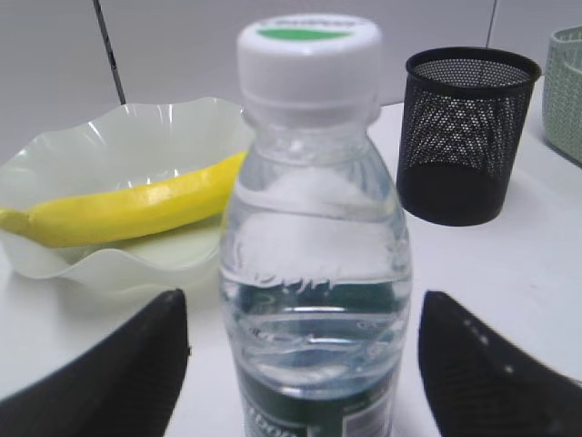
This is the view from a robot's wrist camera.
From the tips of the fingers, how far is it to the bottle?
=> 0.011 m.
Determine whether the banana is positioned to the right of the gripper in the frame.
=> No.
How far ahead of the fingertips is the banana, measured along the gripper's pointing direction?
=> 0.173 m.
